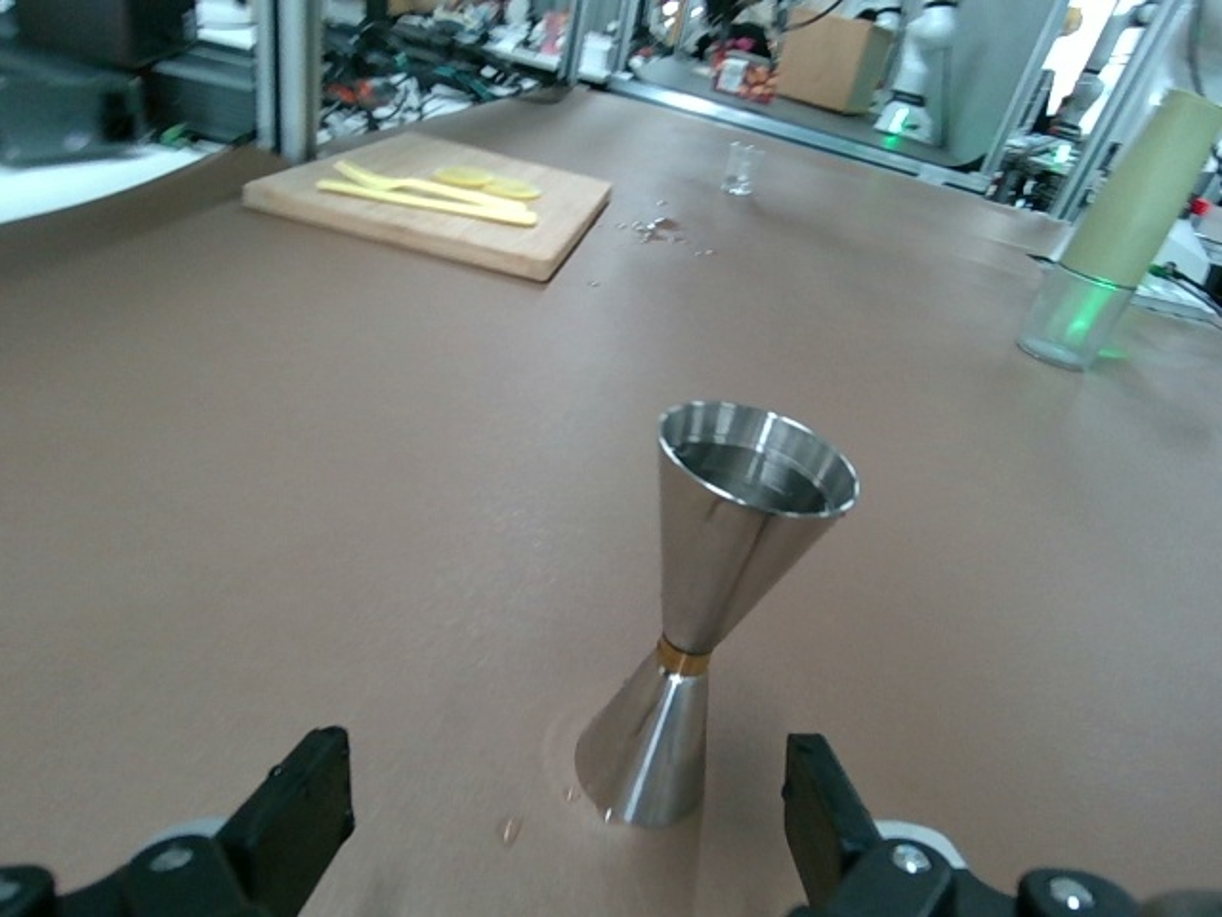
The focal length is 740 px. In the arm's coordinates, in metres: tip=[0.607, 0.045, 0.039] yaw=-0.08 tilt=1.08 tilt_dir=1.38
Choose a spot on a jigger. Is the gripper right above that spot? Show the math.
Jigger: pixel (757, 524)
Spot straight below the gripper: (540, 867)
Gap right in the image ≈ 0.030 m
Gap up in the image ≈ 0.019 m
Image right, in the arm's axes = (cos(yaw), sin(yaw)) = (cos(-0.08), sin(-0.08)) = (0.997, -0.080)
Image up, in the arm's axes = (-sin(yaw), cos(yaw)) = (0.080, 0.997)
Move = gap right × image right + gap up × image up = 0.030 × (0.997, -0.080) + 0.019 × (0.080, 0.997) = (0.031, 0.017) m
Goal = tip + move = (0.607, 0.045) + (0.031, 0.017) = (0.638, 0.062) m
Length of the move = √(0.031² + 0.017²) = 0.035 m
Lined up (within 0.02 m)? 0.035 ≥ 0.02, so no
